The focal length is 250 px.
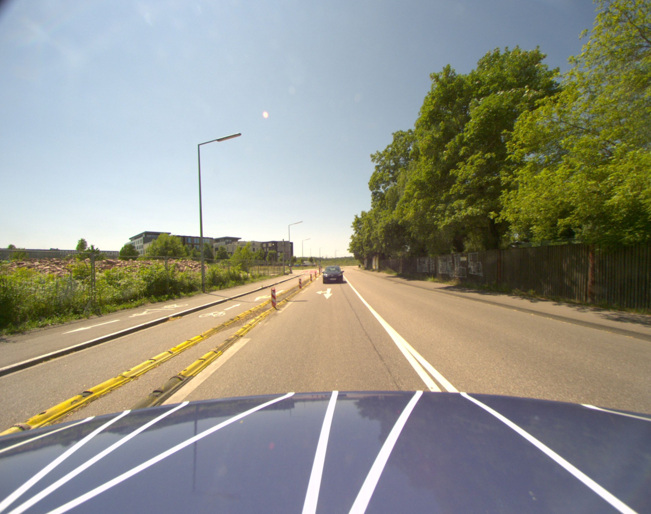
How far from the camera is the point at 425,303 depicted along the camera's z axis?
10309 mm

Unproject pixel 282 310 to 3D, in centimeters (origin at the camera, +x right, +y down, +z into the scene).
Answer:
(-157, 202, 935)

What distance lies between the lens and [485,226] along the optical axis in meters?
11.7

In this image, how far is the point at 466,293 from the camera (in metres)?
12.3

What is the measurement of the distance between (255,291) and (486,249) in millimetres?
14230

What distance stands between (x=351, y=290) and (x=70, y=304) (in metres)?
12.5

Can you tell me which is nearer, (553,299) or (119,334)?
(119,334)

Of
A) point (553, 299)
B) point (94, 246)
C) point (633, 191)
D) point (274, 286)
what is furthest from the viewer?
point (94, 246)

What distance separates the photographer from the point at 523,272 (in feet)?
34.6

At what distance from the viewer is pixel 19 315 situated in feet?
21.6

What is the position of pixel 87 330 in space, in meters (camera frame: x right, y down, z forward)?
(-6.34, 1.97, 6.88)

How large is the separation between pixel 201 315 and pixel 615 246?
13.4m

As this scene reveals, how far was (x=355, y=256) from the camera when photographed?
58533mm

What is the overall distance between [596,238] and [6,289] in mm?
16918

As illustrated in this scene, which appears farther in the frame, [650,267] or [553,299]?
[553,299]

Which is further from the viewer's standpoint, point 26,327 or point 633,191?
point 26,327

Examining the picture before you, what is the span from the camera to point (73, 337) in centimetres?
616

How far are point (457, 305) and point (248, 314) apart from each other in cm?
804

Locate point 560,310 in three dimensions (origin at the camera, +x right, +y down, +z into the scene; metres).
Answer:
(7.63, 1.74, 7.67)

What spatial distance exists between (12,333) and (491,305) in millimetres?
13944

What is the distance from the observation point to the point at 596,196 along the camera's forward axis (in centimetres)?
654

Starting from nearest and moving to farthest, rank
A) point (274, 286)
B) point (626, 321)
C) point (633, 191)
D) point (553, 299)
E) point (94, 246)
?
point (633, 191)
point (626, 321)
point (553, 299)
point (274, 286)
point (94, 246)

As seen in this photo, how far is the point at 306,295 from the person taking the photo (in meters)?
13.7
